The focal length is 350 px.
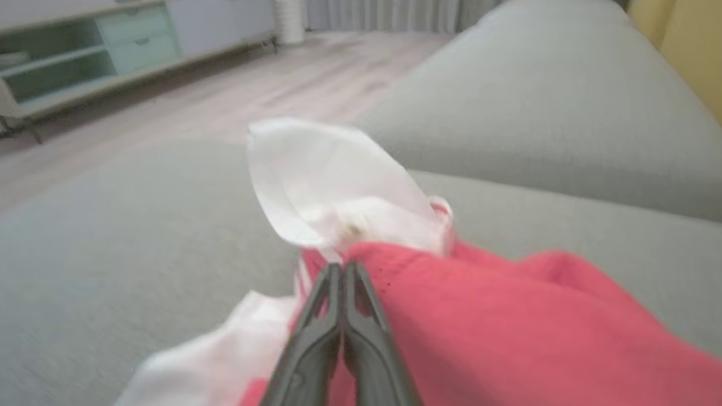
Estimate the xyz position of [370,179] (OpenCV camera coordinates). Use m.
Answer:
(0.006, -0.014, 0.215)

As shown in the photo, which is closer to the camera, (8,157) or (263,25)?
(8,157)

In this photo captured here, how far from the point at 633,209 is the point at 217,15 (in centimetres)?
276.0

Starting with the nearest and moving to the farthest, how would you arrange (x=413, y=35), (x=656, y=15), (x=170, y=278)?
(x=170, y=278), (x=656, y=15), (x=413, y=35)

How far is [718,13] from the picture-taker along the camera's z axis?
755 mm

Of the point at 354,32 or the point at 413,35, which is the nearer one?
the point at 413,35

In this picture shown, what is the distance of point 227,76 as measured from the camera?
2.501 meters

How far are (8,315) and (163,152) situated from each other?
297 mm

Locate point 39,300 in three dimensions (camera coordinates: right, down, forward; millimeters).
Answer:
(-237, 71, 232)

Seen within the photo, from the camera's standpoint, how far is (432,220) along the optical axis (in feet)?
0.684

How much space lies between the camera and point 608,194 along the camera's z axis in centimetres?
44.9

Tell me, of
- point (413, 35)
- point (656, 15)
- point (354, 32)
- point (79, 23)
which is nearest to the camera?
point (656, 15)

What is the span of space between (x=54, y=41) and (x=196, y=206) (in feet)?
6.868

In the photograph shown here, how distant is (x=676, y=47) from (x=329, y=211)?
1229mm

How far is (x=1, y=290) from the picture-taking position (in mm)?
246

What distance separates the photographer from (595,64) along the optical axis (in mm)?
728

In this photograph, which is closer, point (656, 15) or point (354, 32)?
point (656, 15)

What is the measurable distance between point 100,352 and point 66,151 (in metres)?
1.804

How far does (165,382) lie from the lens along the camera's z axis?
137 millimetres

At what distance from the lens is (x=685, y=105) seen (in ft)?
1.903

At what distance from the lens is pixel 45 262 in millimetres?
270

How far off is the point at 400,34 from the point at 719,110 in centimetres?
319.9

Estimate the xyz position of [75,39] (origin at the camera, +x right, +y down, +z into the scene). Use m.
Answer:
(-1.460, -0.844, 1.771)
